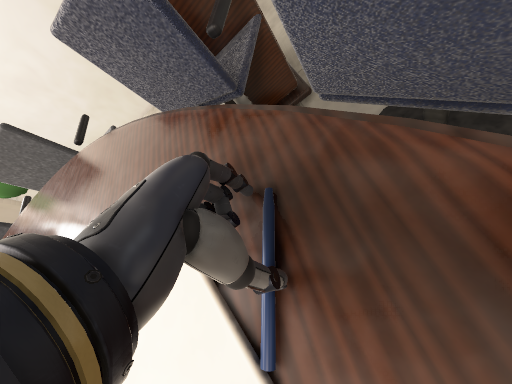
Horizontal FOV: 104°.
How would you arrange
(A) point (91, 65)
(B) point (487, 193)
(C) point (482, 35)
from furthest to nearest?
1. (A) point (91, 65)
2. (C) point (482, 35)
3. (B) point (487, 193)

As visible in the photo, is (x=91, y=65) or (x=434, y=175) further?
(x=91, y=65)

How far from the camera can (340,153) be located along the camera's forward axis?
0.614ft

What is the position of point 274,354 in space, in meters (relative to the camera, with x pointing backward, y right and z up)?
(-0.156, 0.014, -0.126)

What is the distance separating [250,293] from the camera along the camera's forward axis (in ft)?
0.63

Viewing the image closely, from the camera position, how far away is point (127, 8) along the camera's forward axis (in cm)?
52.4

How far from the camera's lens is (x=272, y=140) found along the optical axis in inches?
9.43

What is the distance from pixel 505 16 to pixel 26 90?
3358 mm

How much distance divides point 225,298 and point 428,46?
0.43 m

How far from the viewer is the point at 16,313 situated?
0.136ft

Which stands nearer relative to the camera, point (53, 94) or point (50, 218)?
point (50, 218)

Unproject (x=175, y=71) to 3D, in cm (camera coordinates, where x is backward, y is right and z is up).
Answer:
(-69.7, -27.8, 41.7)

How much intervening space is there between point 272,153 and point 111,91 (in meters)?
2.91

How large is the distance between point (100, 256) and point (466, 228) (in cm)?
19.1

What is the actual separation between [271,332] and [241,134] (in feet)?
0.73

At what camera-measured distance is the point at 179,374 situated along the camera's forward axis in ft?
0.62

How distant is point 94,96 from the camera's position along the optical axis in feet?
7.59

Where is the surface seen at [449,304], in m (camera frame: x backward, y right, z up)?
(-0.119, 0.114, -0.066)

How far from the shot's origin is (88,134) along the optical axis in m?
2.63

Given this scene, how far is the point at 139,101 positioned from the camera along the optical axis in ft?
8.21

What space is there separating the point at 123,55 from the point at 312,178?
0.82 meters

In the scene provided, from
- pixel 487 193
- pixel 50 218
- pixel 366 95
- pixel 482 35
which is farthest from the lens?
pixel 50 218
